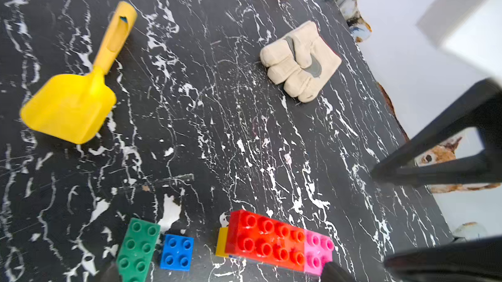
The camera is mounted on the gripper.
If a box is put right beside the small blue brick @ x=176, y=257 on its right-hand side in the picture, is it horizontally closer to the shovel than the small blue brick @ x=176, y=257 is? no
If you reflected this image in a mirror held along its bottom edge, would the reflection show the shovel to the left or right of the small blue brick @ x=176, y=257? left
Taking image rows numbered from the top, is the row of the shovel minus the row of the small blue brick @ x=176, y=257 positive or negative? negative
